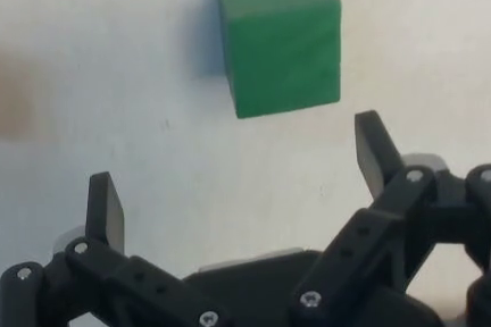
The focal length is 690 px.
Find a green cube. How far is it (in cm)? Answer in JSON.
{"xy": [280, 16], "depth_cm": 29.8}
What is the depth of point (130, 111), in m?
0.383
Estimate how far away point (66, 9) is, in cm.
34.8
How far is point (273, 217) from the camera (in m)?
0.430
